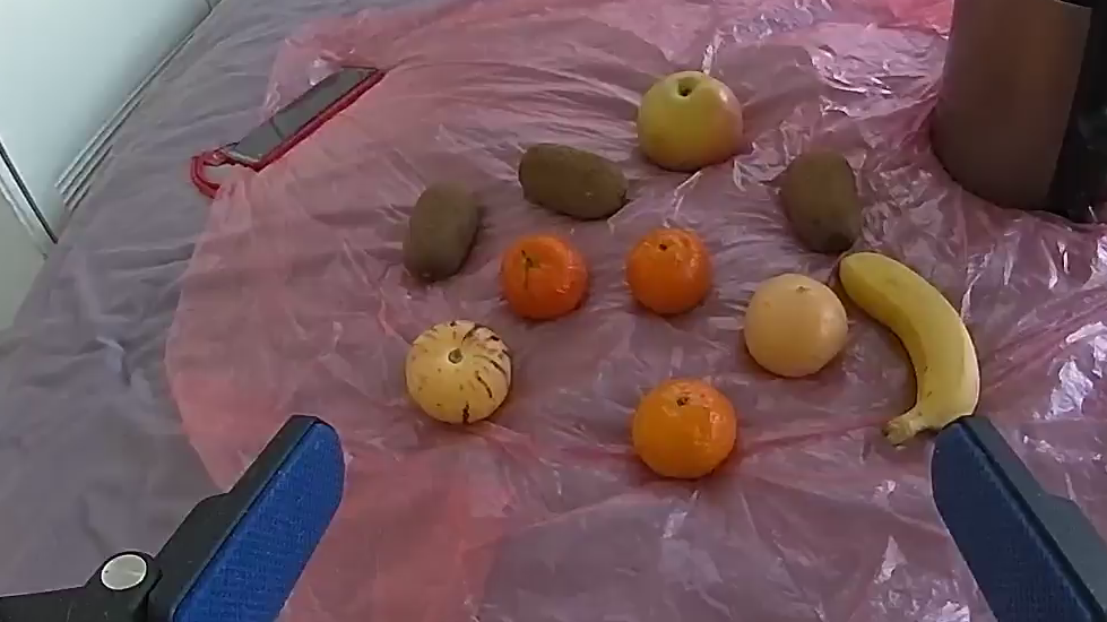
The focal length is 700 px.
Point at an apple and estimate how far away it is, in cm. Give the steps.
Location: (689, 120)
Opposite edges: (638, 137), (739, 103)
Apparent span = √((739 − 638)² + (137 − 103)²) = 107 px
Physical span ≈ 7.0 cm
Depth = focal length × physical span / apparent span = 700 × 7.0 / 107 = 45.8 cm
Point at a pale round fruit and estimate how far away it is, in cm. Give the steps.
Location: (796, 326)
Opposite edges: (748, 304), (842, 351)
Apparent span = √((842 − 748)² + (351 − 304)²) = 105 px
Physical span ≈ 5.2 cm
Depth = focal length × physical span / apparent span = 700 × 5.2 / 105 = 34.7 cm
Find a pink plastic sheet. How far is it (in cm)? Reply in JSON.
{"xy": [743, 533], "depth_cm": 25.8}
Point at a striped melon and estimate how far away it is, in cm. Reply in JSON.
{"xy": [457, 371], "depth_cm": 32.0}
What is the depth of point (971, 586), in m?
0.219
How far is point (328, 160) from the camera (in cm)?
49.8
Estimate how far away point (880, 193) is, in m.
0.412
